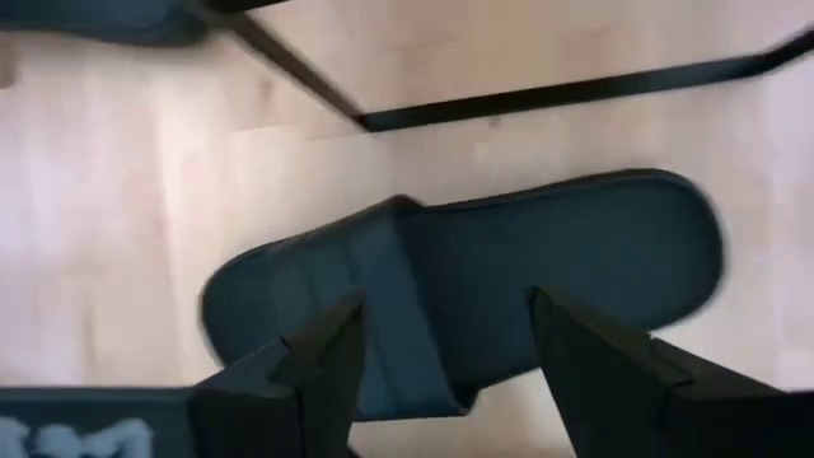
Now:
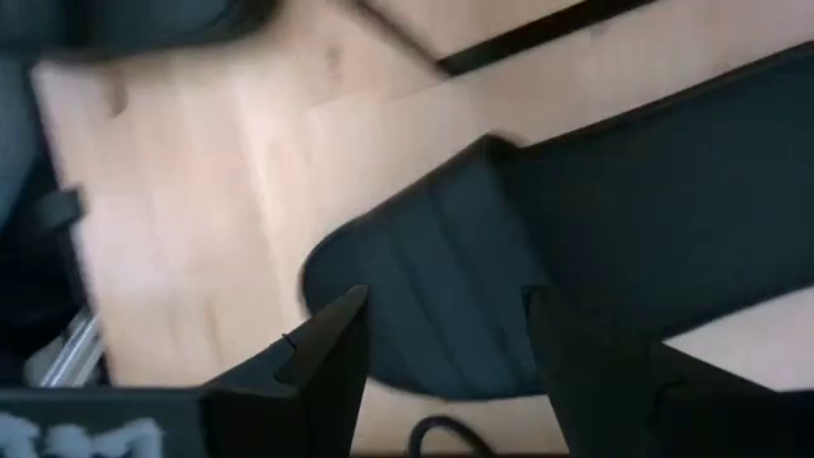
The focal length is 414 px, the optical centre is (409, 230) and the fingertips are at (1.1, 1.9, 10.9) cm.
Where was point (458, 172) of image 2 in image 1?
[366, 224]
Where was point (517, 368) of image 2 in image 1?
[396, 394]
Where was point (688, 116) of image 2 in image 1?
[552, 207]
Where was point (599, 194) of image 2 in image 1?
[479, 256]
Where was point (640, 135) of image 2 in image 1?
[517, 216]
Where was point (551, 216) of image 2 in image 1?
[438, 268]
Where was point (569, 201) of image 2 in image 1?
[454, 258]
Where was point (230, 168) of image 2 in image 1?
[137, 169]
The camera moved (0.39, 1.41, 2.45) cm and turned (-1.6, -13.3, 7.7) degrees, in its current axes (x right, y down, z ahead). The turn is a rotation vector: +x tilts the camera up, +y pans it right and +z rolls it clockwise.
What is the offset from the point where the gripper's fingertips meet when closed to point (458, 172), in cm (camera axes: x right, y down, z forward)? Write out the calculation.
Match in image 1: (366, 224)
Lens distortion: small
With the camera's turn undone = (366, 224) rotated by (1.6, 13.3, -7.7) degrees = (461, 212)
Parallax in y = 212 - 172 = 40 px
Pixels from centre = 212 - 230 = -18 px
Depth = (focal length · move down - pixels from centre · move ahead) / parallax = (414 · 1.41 - (-18) · 2.45) / 40 = (583.74 - (-44.1)) / 40 = 627.84 / 40 = 15.7 cm
Right of the camera = (x - centre x) · depth / focal length = (458 - 409) · 15.7 / 414 = 1.9 cm
Down from the camera = (y - centre y) · depth / focal length = (172 - 230) · 15.7 / 414 = -2.2 cm
From the fingertips = (right, down, depth) - fingertips = (1.9, -2.2, 15.7) - (1.1, 1.9, 10.9) = (0.8, -4.1, 4.8) cm
Between the fingers? no
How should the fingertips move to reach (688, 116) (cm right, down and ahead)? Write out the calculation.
Match in image 1: (552, 207)
Lens distortion: small
With the camera's turn undone = (552, 207) rotated by (1.6, 13.3, -7.7) degrees = (666, 164)
Parallax in y = 164 - 116 = 48 px
Pixels from centre = 164 - 230 = -66 px
Depth = (focal length · move down - pixels from centre · move ahead) / parallax = (414 · 1.41 - (-66) · 2.45) / 48 = (583.74 - (-161.7)) / 48 = 745.44 / 48 = 15.5 cm
Right of the camera ≈ 10.6 cm
Down from the camera ≈ -4.3 cm
From the fingertips = (right, down, depth) - fingertips = (10.6, -4.3, 15.5) - (1.1, 1.9, 10.9) = (9.5, -6.2, 4.6) cm
Between the fingers? no
